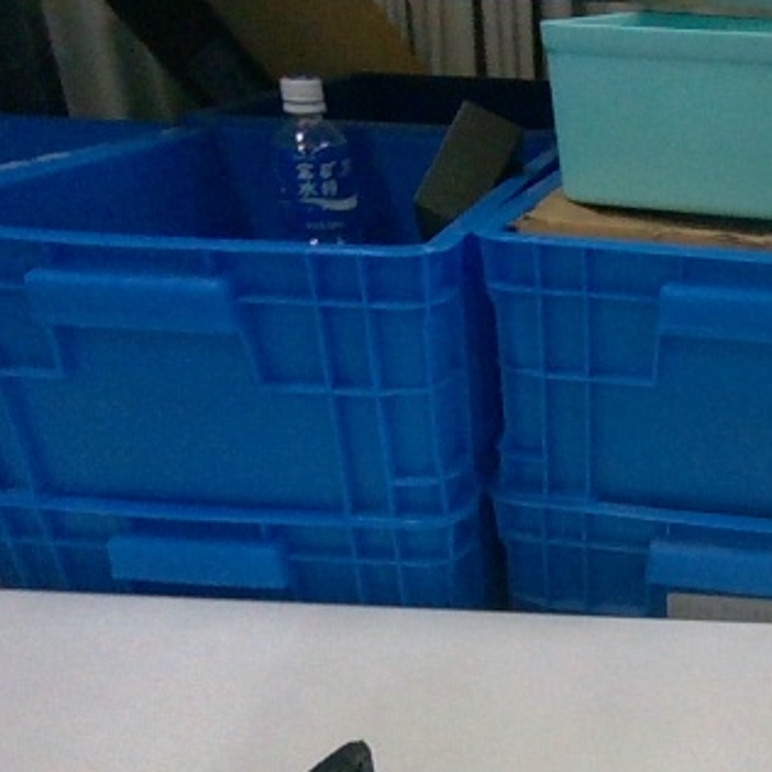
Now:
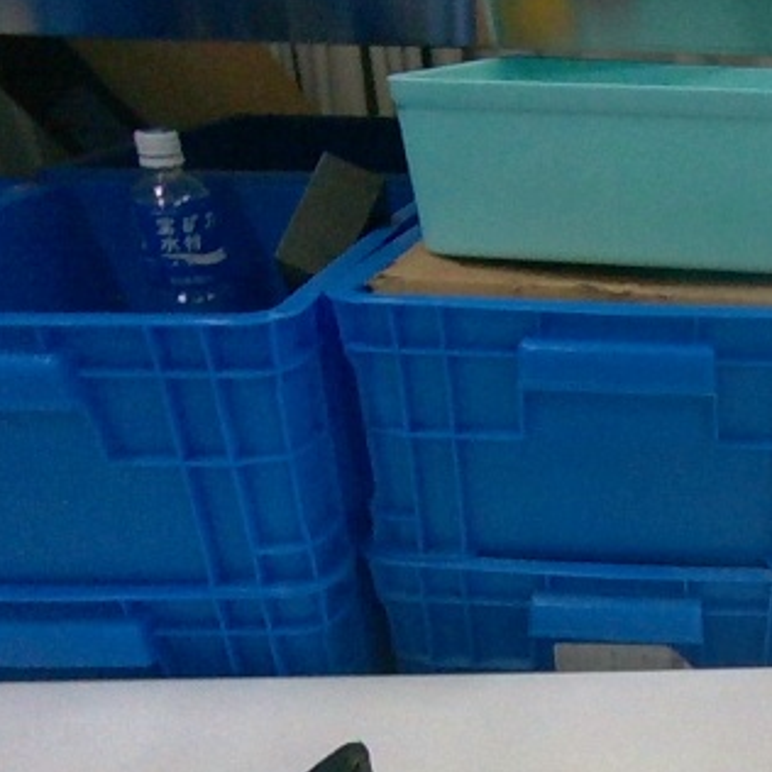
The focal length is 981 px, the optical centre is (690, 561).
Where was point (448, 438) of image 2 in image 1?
[581, 381]
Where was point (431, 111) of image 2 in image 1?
[581, 56]
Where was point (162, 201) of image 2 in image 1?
[302, 147]
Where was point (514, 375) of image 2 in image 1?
[652, 319]
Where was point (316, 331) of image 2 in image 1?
[461, 268]
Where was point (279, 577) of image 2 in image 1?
[411, 509]
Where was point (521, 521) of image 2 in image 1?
[646, 468]
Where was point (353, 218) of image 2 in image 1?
[491, 165]
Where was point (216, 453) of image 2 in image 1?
[361, 382]
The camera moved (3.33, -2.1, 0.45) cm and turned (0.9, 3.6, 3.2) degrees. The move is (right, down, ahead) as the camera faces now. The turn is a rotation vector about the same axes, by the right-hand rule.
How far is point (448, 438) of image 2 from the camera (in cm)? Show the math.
Same point in image 1: (581, 381)
Lens distortion: small
Without the rotation = (581, 381) rotated by (-0.9, -3.6, -3.2) degrees = (509, 403)
Disparity in x = 509 - 448 = 61 px
Pixels from centre = 509 - 690 = -181 px
Depth = (focal length × move right - pixels from centre × move ahead) / disparity = (981 × 3.33 - (-181) × 0.45) / 61 = (3266.73 - (-81.45)) / 61 = 3348.18 / 61 = 54.9 cm
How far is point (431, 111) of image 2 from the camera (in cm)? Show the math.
Same point in image 1: (581, 56)
Lens distortion: small
Without the rotation = (581, 56) rotated by (-0.9, -3.6, -3.2) degrees = (491, 79)
Disparity in x = 491 - 431 = 60 px
Pixels from centre = 491 - 690 = -199 px
Depth = (focal length × move right - pixels from centre × move ahead) / disparity = (981 × 3.33 - (-199) × 0.45) / 60 = (3266.73 - (-89.55)) / 60 = 3356.28 / 60 = 55.9 cm
